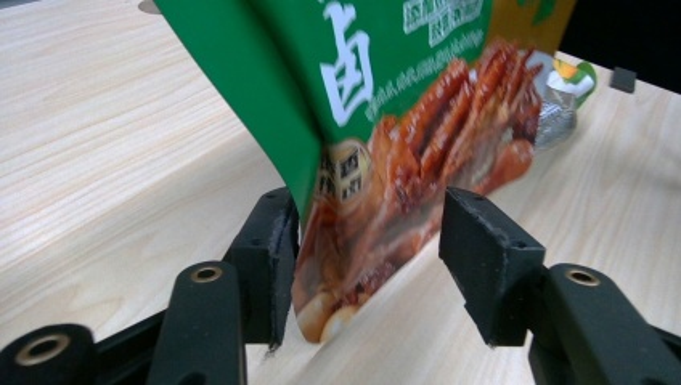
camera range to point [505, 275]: 2.9 in
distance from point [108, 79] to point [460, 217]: 12.0 in
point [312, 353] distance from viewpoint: 6.1 in
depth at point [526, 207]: 8.8 in
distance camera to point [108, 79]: 11.0 in
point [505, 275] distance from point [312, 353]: 4.3 in
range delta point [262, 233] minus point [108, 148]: -6.0 in
